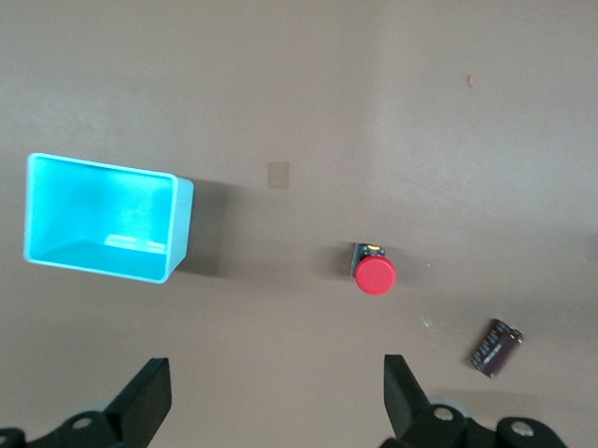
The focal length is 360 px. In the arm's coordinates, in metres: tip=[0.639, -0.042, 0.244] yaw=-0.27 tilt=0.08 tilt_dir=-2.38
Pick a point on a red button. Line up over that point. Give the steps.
Red button: pixel (375, 273)
Spot straight below the gripper: (302, 247)
Offset right in the picture ≈ 0.072 m
Offset up in the picture ≈ -0.009 m
Picture right, in the arm's axes = (cos(yaw), sin(yaw)) = (cos(-0.27), sin(-0.27)) = (0.964, -0.267)
Picture up, in the arm's axes = (-sin(yaw), cos(yaw)) = (0.267, 0.964)
Move = offset right × picture right + offset up × picture up = 0.072 × (0.964, -0.267) + (-0.009) × (0.267, 0.964) = (0.067, -0.028) m
Goal = tip + move = (0.639, -0.042) + (0.067, -0.028) = (0.706, -0.070) m
Distance to move = √(0.067² + (-0.028)²) = 0.073 m
Lined up before the move (within 0.02 m)? 0.073 ≥ 0.02, so no
